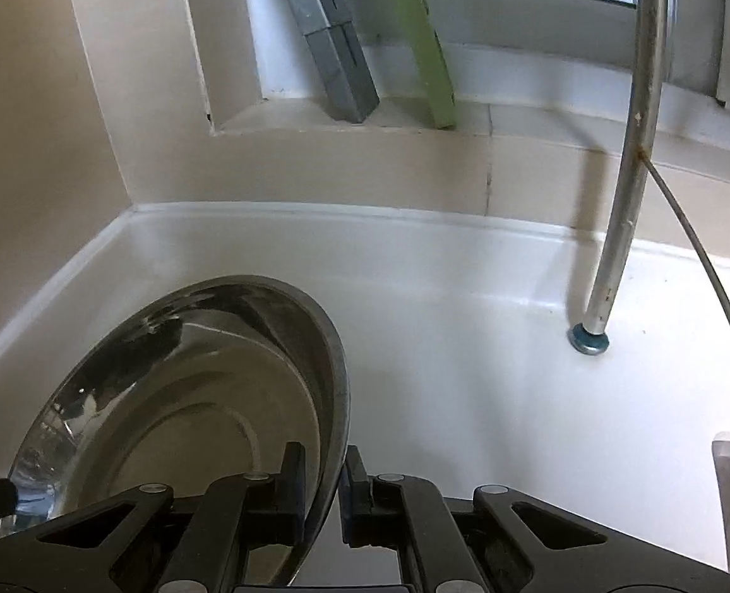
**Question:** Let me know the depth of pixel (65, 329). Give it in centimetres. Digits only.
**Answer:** 29.6

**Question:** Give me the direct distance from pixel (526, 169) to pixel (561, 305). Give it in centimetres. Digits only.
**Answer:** 9.9

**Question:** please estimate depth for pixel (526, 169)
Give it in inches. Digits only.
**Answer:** 11.4

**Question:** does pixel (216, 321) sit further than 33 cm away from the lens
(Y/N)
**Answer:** N

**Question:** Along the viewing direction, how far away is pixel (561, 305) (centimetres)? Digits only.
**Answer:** 31.9

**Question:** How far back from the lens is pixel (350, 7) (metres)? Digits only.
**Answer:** 0.309

